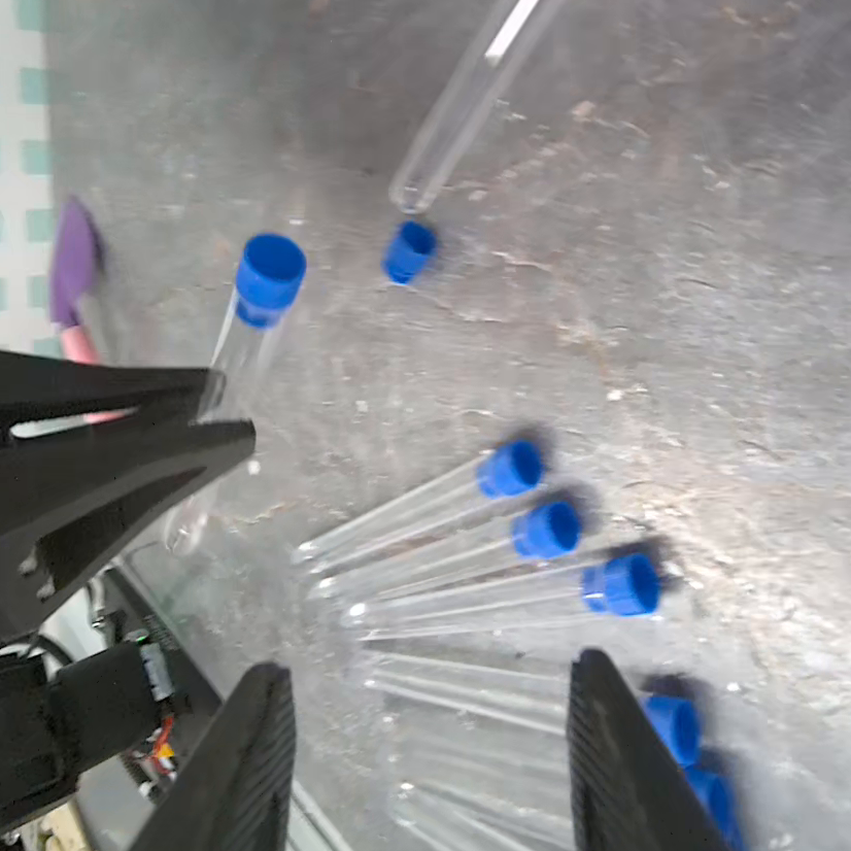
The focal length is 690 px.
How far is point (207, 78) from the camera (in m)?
0.366
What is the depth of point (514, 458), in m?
0.223
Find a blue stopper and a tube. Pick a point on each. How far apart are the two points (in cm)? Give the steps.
Blue stopper: pixel (619, 585), depth ~ 19.7 cm
Tube: pixel (503, 57), depth ~ 22.3 cm
Difference in the image plane ~ 15.3 cm
Depth difference = 22.3 - 19.7 = 2.6 cm
Total distance = sqrt(difference in the image plane**2 + depth difference**2) = sqrt(15.3**2 + 2.6**2) = 15.5 cm
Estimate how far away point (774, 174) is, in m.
0.168
